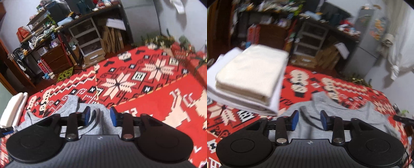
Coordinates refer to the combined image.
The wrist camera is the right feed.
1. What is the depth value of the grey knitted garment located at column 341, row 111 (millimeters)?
278 millimeters
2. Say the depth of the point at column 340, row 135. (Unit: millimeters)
66 millimeters
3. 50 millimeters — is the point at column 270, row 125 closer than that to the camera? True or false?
false
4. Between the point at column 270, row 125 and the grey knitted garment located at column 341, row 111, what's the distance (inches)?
9.3 inches
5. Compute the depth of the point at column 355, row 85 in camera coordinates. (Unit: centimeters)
47.5 centimeters
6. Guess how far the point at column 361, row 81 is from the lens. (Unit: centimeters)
153.3 centimeters
